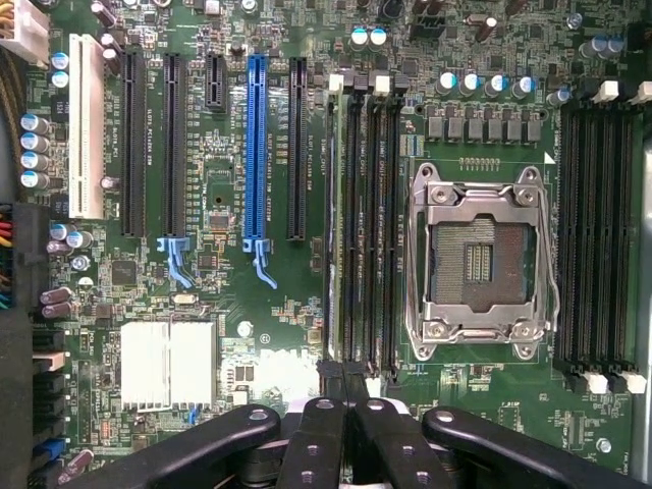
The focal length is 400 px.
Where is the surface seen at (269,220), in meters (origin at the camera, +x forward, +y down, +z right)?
(0.207, -0.015, -0.029)

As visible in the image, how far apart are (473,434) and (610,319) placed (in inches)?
6.66

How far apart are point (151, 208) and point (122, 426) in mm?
114

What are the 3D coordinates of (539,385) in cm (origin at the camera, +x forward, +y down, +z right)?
(21.6, 7.4, 11.7)

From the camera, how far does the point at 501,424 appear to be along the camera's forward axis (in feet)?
0.709

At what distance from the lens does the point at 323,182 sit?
208 millimetres

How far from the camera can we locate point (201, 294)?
0.206 m

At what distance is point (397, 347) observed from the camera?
21.1 cm

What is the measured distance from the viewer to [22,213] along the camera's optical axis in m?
0.181

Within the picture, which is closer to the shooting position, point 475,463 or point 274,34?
point 475,463

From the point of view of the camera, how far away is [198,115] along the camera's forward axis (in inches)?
8.02

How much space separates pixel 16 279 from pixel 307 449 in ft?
0.548

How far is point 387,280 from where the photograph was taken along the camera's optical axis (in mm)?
208

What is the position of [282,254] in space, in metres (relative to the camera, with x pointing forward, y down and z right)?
(0.207, 0.003, -0.022)

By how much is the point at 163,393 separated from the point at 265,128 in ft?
0.463

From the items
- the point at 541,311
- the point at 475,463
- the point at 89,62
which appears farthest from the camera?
the point at 541,311

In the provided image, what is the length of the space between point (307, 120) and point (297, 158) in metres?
0.020

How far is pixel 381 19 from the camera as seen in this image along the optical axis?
207 mm

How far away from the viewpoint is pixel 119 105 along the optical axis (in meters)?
0.201

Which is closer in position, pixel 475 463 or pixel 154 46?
pixel 475 463

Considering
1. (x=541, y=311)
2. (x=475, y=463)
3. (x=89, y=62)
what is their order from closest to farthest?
1. (x=475, y=463)
2. (x=89, y=62)
3. (x=541, y=311)

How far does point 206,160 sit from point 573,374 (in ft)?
0.714
